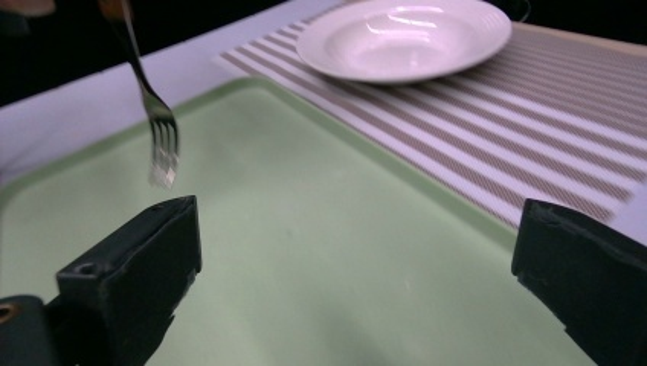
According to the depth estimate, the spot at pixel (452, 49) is 340 mm from the camera.
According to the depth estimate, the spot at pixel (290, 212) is 228 mm from the camera.
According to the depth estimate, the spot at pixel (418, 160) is 247 mm from the camera.
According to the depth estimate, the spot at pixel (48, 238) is 246 mm from the camera.
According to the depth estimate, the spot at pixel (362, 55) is 369 mm from the camera.
